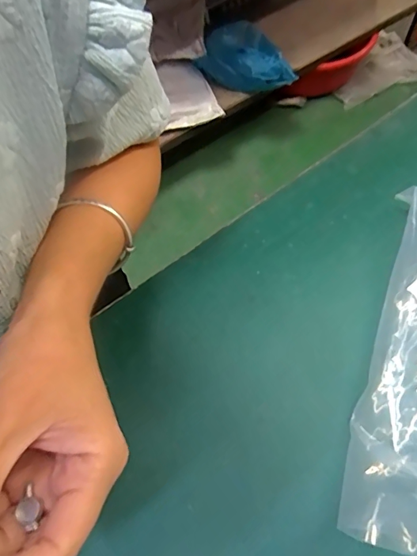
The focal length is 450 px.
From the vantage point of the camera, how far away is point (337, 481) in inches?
11.79

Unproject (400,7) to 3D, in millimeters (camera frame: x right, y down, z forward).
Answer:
(602, -852, 1403)

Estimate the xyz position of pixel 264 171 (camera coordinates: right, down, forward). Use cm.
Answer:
(16.9, -32.0, 134.3)

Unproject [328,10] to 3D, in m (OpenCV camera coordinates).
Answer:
(0.361, -0.807, 1.343)

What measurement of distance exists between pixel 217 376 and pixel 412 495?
0.500 ft

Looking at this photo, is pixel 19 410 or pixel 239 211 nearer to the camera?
pixel 19 410

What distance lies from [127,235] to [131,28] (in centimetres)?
12.7

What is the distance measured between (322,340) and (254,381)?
0.204ft

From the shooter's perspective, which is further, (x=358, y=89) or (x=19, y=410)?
(x=358, y=89)

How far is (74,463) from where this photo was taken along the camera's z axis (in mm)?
181

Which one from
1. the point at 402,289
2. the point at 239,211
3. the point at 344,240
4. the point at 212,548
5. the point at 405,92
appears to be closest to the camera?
the point at 212,548

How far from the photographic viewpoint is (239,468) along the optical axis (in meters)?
0.310

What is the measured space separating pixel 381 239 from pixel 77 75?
28.3 cm

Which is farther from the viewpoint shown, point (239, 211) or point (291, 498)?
point (239, 211)

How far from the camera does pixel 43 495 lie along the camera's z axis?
188 mm

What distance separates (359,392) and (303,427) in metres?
0.048

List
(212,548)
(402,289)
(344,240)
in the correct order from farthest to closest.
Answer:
(344,240) → (402,289) → (212,548)

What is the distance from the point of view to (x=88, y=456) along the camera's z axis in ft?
0.596

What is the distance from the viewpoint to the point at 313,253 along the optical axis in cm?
39.1

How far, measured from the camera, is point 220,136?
1370 millimetres

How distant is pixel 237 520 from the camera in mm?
295

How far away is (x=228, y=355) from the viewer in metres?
0.341

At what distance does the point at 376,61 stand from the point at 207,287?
1536 millimetres
